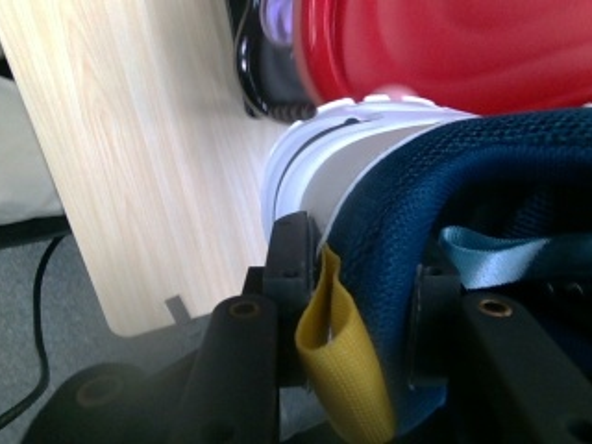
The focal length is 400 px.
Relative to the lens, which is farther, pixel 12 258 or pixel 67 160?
pixel 12 258

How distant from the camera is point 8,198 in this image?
533mm

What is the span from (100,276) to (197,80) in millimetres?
269

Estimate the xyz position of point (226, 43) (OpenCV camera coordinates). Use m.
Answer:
(-0.081, -0.209, 0.471)

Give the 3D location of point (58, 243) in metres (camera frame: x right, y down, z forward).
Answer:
(-0.641, 0.057, 1.101)

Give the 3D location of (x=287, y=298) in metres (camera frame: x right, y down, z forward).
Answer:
(-0.002, 0.015, 0.080)

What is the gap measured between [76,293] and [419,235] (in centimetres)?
125.4

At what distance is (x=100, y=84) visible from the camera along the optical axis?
45.0 centimetres

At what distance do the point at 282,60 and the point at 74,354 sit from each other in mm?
1151

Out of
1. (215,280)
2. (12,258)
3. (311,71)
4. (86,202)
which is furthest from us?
(12,258)

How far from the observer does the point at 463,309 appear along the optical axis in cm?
7.2

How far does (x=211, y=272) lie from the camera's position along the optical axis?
1.783 feet

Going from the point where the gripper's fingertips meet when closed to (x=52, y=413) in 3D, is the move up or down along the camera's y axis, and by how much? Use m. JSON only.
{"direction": "down", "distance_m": 0.020}

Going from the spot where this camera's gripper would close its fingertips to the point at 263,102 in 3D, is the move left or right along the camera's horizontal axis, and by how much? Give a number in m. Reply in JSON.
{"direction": "left", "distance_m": 0.044}

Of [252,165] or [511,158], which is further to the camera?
[252,165]

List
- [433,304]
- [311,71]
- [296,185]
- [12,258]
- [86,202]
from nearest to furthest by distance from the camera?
[433,304] < [296,185] < [311,71] < [86,202] < [12,258]

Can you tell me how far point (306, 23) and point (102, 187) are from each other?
37.4cm

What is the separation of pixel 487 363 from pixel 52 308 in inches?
51.55

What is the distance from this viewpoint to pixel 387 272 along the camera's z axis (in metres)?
0.079

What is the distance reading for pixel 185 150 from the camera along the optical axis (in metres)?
0.492

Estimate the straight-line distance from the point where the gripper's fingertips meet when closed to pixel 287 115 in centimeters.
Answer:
28.5

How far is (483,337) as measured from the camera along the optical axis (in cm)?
6.3

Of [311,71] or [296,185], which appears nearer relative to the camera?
[296,185]

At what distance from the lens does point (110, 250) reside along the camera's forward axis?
502 mm

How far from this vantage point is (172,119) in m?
0.479

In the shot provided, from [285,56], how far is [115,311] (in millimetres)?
382

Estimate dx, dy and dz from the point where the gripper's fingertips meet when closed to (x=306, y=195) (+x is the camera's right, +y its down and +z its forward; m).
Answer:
(-0.009, -0.015, 0.025)
